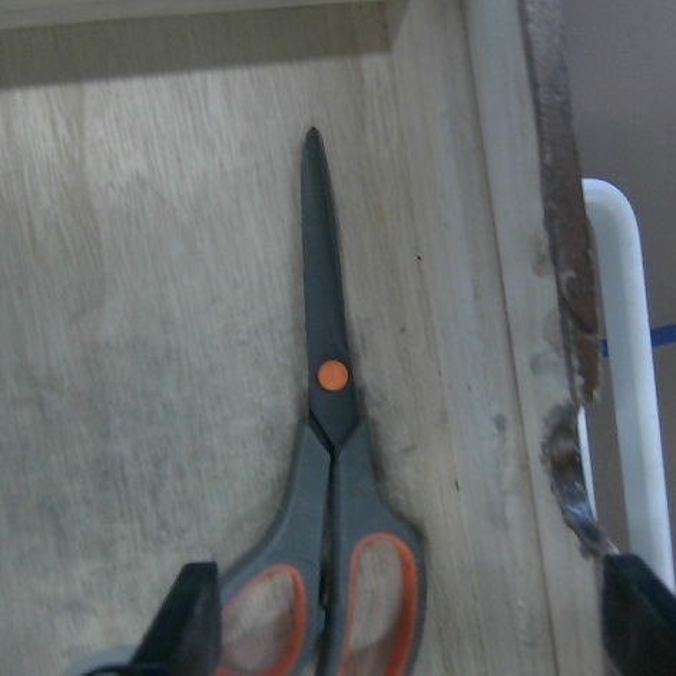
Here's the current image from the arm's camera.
<question>Which horizontal and vertical shift centers the end effector on the scissors?</question>
<answer>3.0cm left and 3.4cm down.</answer>
<question>How far forward must the end effector still travel before its fingertips come level with the scissors?</question>
<answer>About 5.4cm, forward only.</answer>
